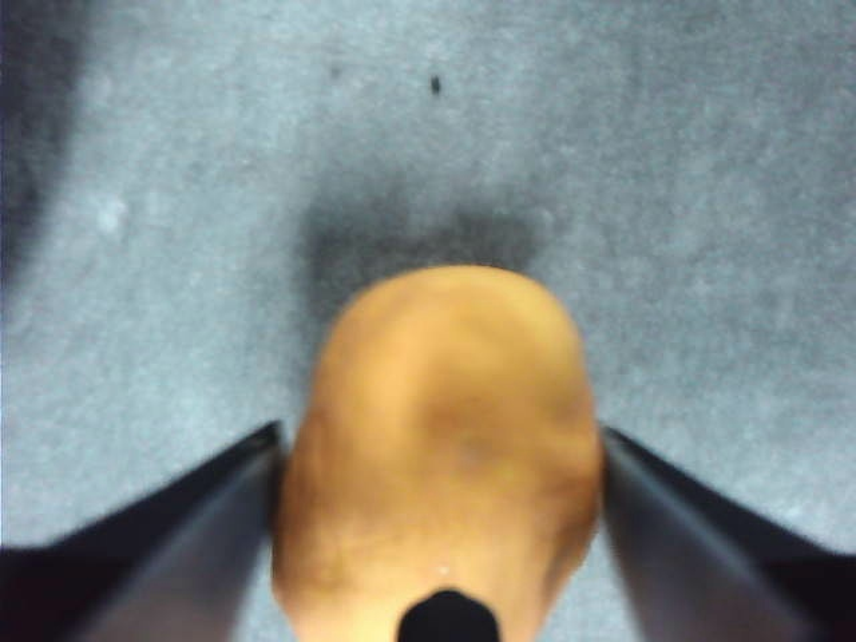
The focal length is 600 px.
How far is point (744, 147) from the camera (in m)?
0.144
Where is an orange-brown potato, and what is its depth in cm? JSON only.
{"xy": [444, 467], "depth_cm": 9.0}
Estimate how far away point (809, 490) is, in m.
0.154
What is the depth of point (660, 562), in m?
0.100
